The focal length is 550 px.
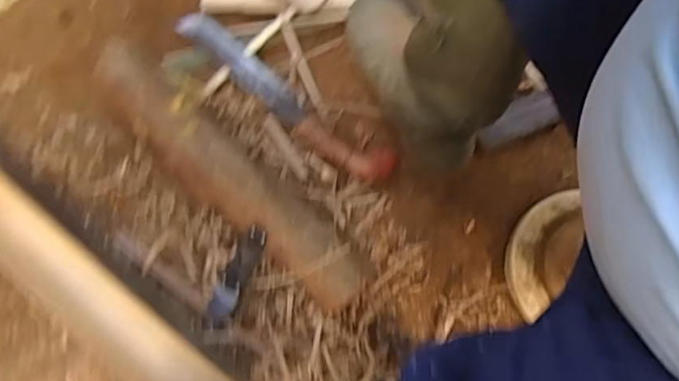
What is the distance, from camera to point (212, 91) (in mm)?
726

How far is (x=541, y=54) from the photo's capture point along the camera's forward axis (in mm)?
452

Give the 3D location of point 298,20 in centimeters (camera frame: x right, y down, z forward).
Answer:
(-5.9, -24.3, 78.3)

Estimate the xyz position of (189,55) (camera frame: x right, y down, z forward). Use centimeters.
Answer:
(-20.7, -18.6, 75.4)

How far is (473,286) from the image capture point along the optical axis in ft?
2.255

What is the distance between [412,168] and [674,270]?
508 millimetres

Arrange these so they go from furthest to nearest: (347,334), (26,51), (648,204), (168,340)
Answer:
(26,51) > (347,334) > (168,340) > (648,204)

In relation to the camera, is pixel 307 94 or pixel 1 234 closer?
pixel 1 234

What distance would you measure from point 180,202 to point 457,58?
380mm

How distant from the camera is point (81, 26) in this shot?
0.763 meters

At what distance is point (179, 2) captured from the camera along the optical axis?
84.4 cm

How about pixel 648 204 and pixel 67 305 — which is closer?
pixel 648 204

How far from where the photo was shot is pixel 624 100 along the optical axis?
0.843 ft

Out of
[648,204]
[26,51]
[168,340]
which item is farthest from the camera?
[26,51]

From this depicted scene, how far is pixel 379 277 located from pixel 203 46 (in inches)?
15.61

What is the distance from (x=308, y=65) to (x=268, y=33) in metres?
0.073

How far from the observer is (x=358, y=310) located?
0.663 metres

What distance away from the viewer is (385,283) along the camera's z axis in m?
0.674

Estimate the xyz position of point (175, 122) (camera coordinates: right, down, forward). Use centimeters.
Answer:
(-19.6, -8.1, 65.1)

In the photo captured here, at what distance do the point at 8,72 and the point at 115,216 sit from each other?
0.239m

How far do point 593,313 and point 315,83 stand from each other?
544 millimetres

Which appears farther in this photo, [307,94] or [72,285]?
[307,94]

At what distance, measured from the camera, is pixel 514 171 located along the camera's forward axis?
733mm
